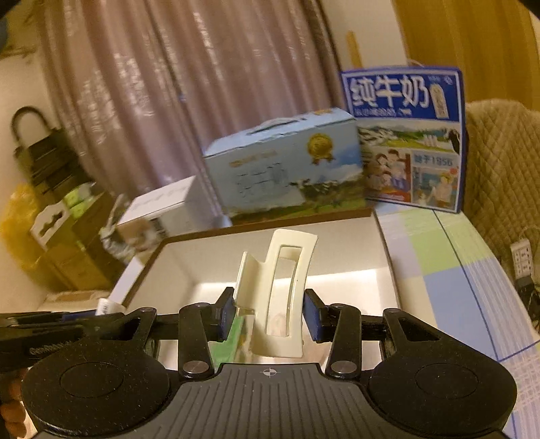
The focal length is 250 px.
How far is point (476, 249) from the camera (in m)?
0.330
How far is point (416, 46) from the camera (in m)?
0.354
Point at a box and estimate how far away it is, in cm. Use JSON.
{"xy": [300, 165], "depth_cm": 43.4}
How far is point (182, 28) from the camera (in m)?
0.969
